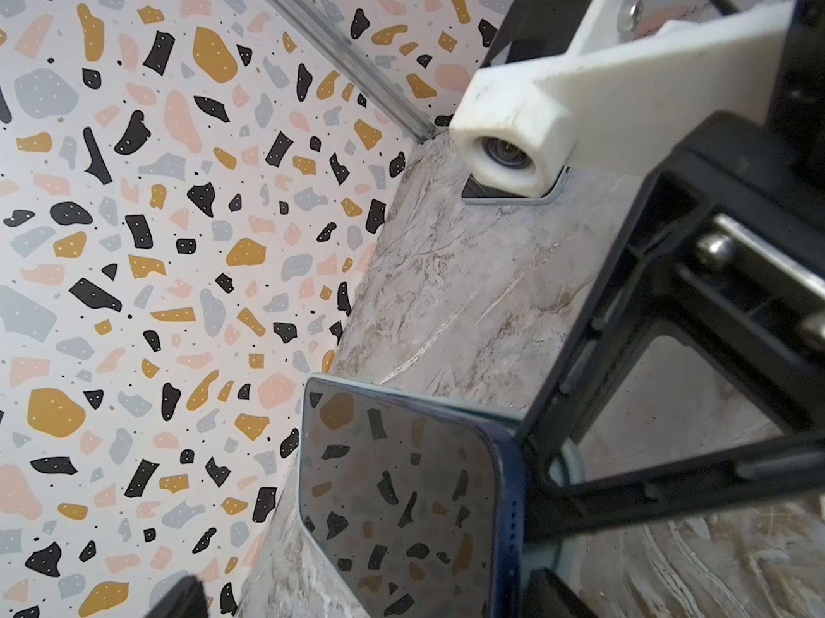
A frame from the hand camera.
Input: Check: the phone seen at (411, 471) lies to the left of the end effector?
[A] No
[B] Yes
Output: A
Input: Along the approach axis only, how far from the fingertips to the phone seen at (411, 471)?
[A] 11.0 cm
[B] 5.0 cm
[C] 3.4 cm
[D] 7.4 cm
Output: C
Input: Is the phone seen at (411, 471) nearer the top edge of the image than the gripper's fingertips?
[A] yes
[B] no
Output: A
